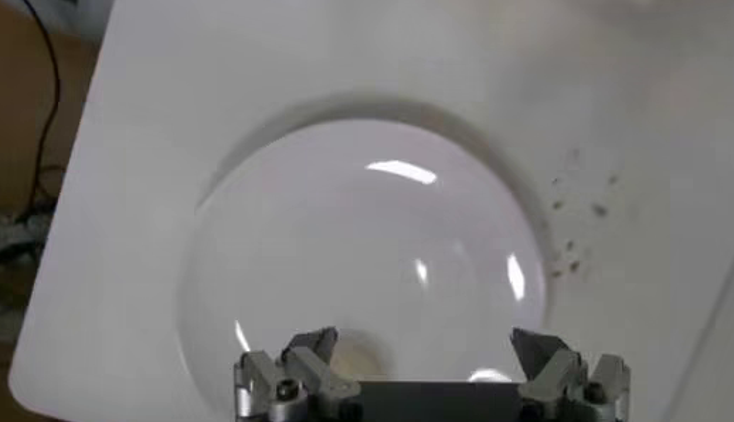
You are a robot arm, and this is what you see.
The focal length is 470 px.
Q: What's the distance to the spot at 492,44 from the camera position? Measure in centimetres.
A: about 39.3 centimetres
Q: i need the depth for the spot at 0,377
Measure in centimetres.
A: about 116.4 centimetres
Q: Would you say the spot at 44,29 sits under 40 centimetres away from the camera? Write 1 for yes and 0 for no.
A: 0
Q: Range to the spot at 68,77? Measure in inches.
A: about 39.5 inches
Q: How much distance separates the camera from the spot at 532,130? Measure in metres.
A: about 0.402 metres
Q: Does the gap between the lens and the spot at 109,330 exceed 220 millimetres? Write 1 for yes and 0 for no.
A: 1
